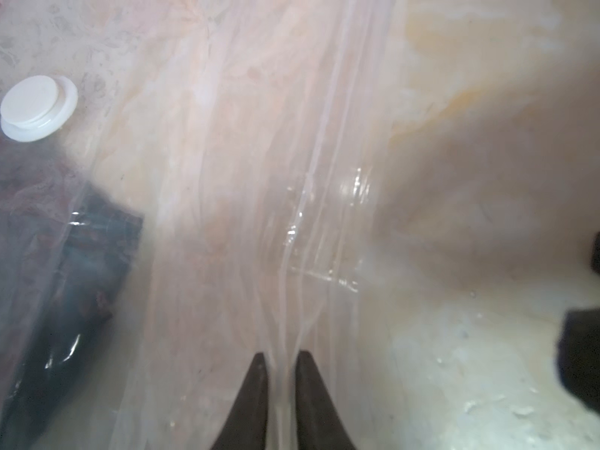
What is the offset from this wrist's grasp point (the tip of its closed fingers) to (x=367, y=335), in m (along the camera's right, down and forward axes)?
(0.037, -0.005, 0.018)

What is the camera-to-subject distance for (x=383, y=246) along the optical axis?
0.118 m

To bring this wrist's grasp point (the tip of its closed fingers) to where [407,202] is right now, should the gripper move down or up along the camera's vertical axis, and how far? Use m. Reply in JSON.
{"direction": "up", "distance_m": 0.059}

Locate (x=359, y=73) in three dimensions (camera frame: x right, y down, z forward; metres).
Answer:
(0.031, -0.075, 0.136)

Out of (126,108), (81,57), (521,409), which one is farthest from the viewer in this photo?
(81,57)

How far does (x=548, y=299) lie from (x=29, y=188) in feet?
0.930

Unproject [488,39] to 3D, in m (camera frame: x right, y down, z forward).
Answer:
(0.087, -0.081, 0.124)

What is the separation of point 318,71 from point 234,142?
6.0 centimetres

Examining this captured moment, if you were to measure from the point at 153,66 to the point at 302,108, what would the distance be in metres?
0.124

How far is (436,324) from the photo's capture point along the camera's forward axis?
108 mm

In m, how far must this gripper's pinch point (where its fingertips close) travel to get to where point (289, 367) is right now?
0.026

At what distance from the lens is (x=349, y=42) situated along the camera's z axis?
140 mm

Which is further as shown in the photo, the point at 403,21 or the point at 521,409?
the point at 403,21

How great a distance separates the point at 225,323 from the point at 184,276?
0.035 metres

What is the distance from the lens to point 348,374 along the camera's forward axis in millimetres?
112

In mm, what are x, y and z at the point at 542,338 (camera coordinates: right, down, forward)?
(88, 39, 100)

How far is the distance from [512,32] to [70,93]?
258mm

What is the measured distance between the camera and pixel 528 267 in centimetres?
10.5

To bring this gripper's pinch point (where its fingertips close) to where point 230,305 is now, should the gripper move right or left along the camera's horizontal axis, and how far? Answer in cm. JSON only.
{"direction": "left", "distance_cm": 2.9}

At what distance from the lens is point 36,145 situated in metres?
0.173

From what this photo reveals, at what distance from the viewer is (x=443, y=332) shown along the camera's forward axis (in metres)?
0.107

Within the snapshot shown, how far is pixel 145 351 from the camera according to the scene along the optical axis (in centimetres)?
13.6

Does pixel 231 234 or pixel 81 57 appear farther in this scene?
pixel 81 57

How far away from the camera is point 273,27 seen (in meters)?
0.154

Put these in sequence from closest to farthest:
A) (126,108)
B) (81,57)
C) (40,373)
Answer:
(40,373)
(126,108)
(81,57)

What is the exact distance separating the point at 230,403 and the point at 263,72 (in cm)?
17.1

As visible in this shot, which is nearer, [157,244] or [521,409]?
[521,409]
